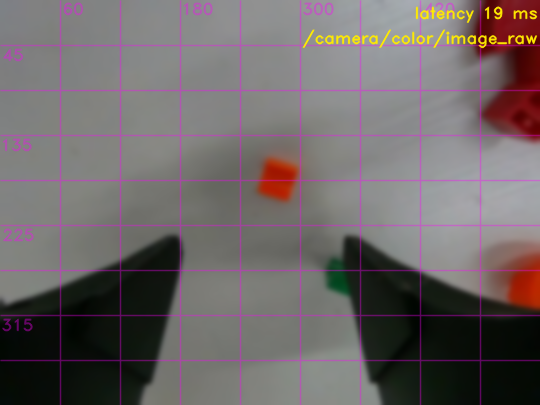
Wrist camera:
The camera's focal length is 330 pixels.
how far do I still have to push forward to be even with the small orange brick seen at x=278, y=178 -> 0.029m
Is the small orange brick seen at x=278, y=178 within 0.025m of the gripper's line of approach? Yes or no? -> yes
